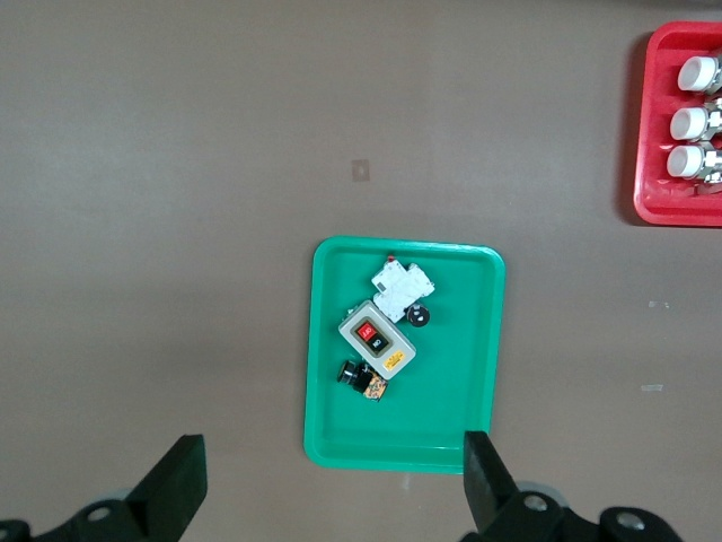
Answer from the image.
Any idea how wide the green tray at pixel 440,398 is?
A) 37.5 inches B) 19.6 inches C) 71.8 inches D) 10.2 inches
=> D) 10.2 inches
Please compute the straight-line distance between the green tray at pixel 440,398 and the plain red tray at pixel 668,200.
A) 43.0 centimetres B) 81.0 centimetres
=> A) 43.0 centimetres
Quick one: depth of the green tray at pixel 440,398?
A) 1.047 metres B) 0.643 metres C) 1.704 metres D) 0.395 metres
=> B) 0.643 metres
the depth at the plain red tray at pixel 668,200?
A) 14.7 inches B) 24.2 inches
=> B) 24.2 inches
